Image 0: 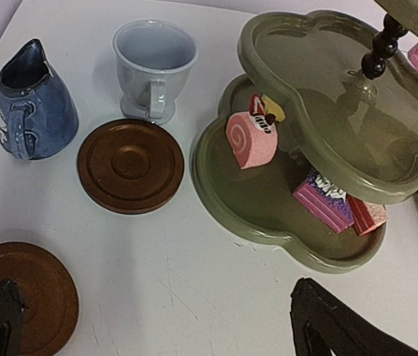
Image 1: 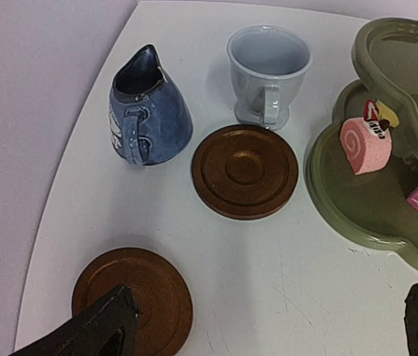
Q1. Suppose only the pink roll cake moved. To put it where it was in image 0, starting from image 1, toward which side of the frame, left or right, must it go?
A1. left

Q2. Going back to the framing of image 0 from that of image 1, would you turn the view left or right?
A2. right

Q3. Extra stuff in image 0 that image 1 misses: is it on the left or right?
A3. right

